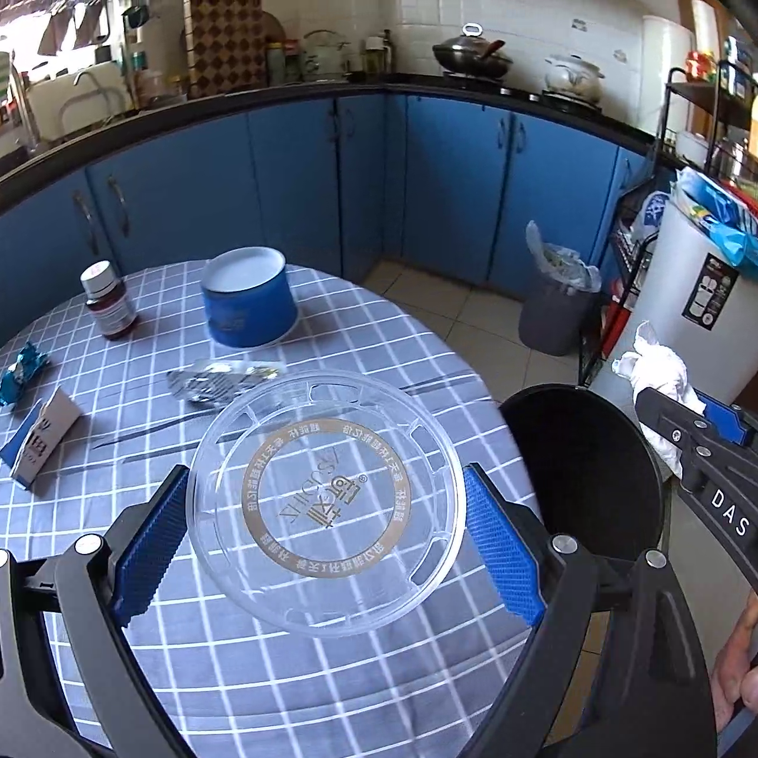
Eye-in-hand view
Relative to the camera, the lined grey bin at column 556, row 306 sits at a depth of 97.7 centimeters.
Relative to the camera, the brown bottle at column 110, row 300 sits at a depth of 28.3 centimeters.
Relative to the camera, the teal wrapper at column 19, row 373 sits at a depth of 25.4 centimeters.
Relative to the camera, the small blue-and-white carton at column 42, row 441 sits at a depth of 21.1 centimeters.
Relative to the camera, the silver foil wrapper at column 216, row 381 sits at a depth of 22.6 centimeters.
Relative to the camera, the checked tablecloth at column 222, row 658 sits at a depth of 13.8 centimeters.
